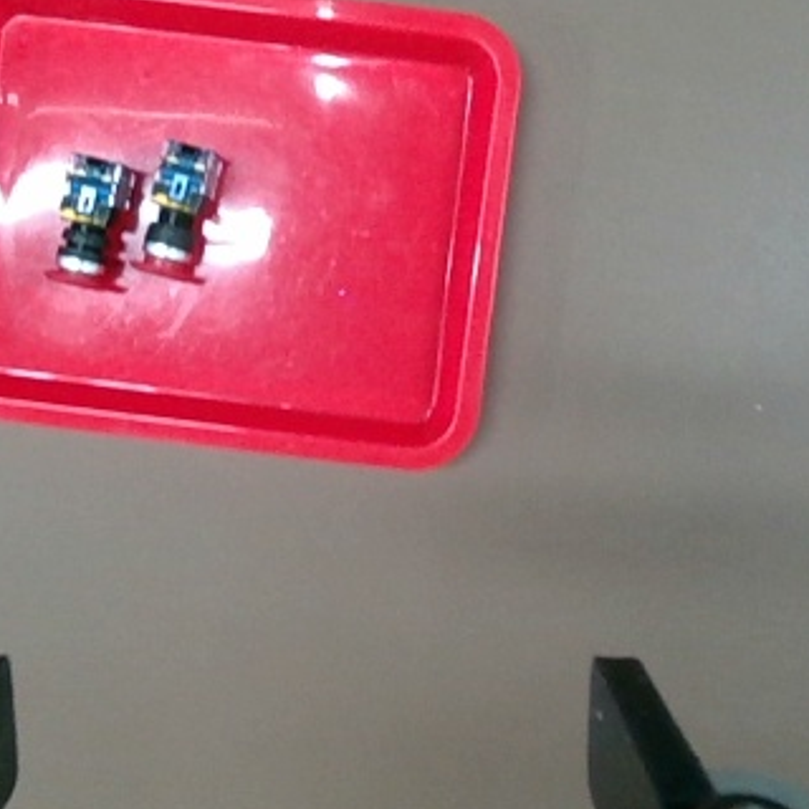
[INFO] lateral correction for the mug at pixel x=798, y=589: no mug in view
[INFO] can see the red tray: yes
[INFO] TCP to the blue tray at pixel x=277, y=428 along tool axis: no blue tray in view
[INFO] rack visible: no
